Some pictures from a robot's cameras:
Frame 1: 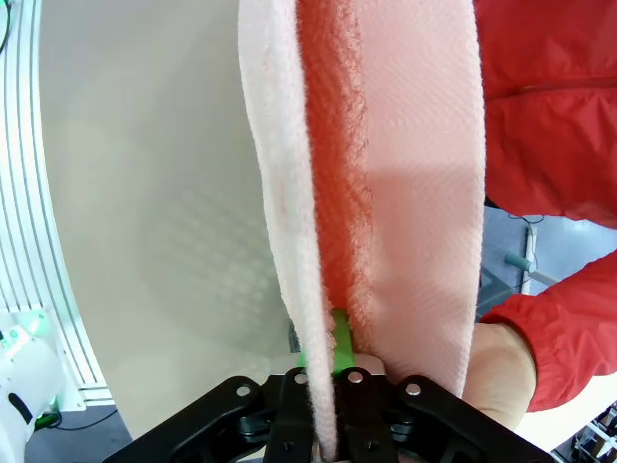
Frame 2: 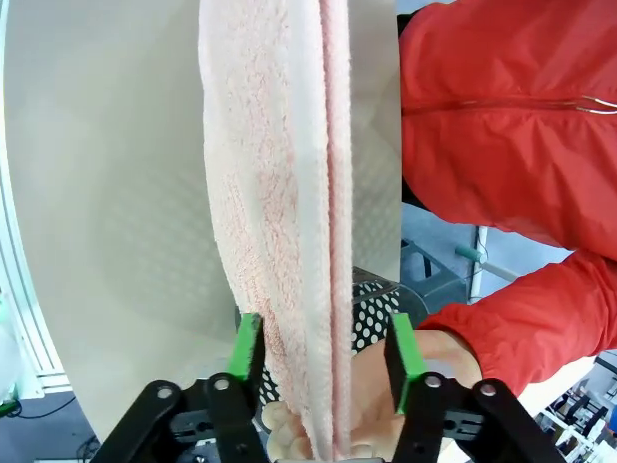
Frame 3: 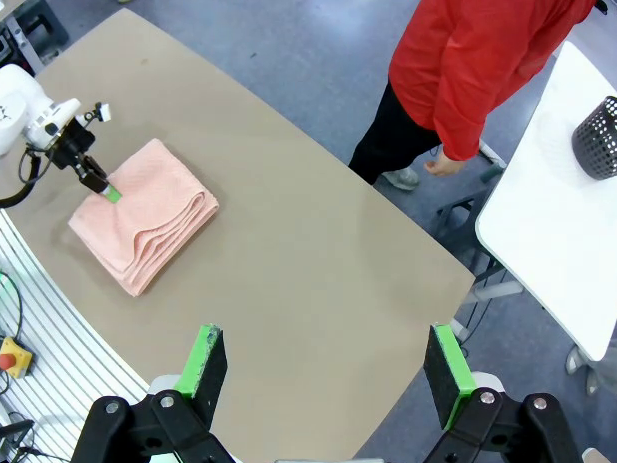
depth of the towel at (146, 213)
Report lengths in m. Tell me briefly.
Roughly 0.627 meters.
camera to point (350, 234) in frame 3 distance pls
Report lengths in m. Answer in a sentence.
Point (350, 234) in frame 3 sits about 0.728 meters away.
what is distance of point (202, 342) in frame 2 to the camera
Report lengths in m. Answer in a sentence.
The depth is 0.529 meters.
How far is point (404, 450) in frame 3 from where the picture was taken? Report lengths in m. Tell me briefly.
Looks like 1.500 meters.
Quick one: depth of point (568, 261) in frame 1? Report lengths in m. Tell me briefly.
Roughly 1.951 meters from the viewpoint.
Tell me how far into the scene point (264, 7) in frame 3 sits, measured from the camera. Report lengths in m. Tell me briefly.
Close to 2.011 meters.
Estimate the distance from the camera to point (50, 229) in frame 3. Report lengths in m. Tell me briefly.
Roughly 0.636 meters from the viewpoint.
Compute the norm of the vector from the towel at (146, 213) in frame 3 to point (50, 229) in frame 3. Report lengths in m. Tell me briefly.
0.253 meters
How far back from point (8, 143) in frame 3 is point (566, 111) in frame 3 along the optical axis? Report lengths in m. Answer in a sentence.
That's about 0.559 meters.
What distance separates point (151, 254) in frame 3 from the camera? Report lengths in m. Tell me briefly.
Somewhere near 0.620 meters.
